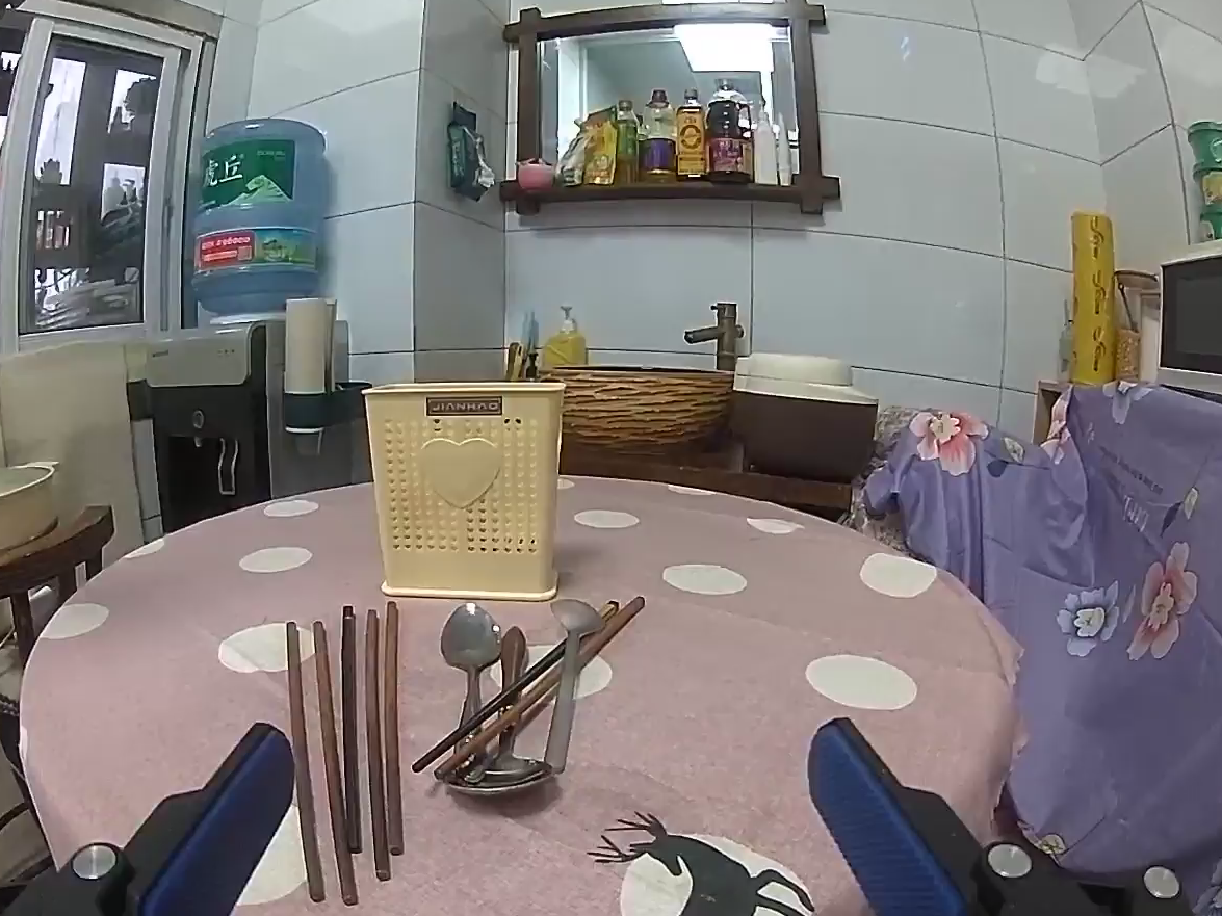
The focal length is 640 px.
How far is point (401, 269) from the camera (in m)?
1.131
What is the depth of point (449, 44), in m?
1.052
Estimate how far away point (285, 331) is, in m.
1.003
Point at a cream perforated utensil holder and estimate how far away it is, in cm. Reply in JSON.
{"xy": [461, 454], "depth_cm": 44.0}
